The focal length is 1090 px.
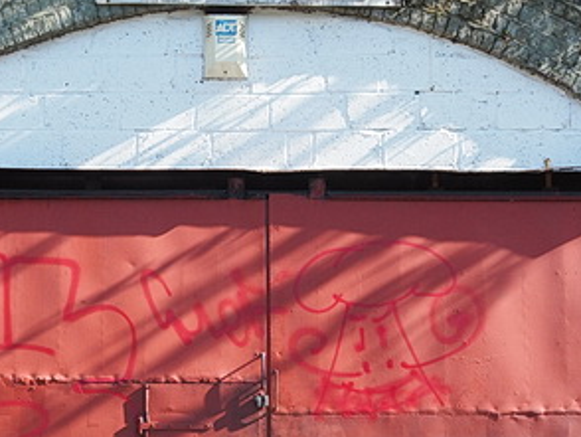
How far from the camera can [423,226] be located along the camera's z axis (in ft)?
23.6

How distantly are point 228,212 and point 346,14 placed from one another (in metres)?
1.57

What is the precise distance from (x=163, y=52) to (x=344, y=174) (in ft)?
4.76

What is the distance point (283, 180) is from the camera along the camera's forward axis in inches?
288

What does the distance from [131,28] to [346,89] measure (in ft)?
4.87

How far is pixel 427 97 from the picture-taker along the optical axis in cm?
739

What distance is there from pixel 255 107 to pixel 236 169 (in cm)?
44

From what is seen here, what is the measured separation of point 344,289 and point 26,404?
7.08ft

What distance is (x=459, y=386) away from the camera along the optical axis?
23.2 ft

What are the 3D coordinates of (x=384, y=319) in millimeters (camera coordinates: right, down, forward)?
(603, 651, 7082)

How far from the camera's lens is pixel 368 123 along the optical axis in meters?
7.31

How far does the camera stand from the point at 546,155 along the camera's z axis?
7.40 metres

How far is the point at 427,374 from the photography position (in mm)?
7067

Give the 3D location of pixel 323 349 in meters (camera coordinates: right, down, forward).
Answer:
(0.21, 0.84, 7.02)

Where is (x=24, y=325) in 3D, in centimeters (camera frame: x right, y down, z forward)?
(-169, 68, 686)

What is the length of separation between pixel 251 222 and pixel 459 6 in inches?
79.1

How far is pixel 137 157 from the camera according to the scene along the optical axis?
7.12 metres

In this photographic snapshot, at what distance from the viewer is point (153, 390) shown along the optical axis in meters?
6.85
